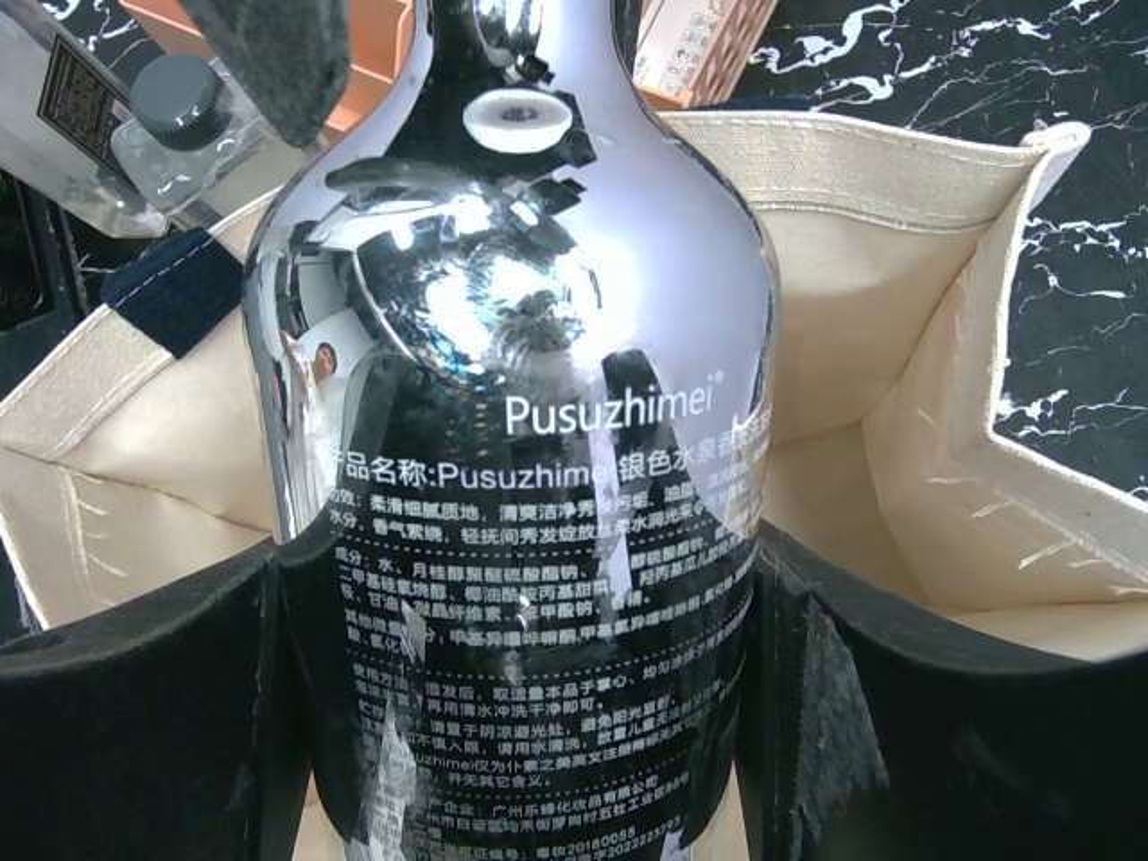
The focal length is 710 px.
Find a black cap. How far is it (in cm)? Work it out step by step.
Location: (176, 90)
Endpoints: (151, 132), (213, 70)
Size in pixels = √((213 − 151)² + (132 − 70)²) = 88 px
Actual size ≈ 3.4 cm
Distance from the camera = focal length × actual size ÷ size in pixels = 710 × 3.4 ÷ 88 = 27.4 cm
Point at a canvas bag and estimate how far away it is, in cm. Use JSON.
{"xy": [133, 474], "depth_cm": 24.7}
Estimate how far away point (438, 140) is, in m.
0.082
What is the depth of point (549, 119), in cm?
8.3
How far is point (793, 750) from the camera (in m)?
0.098
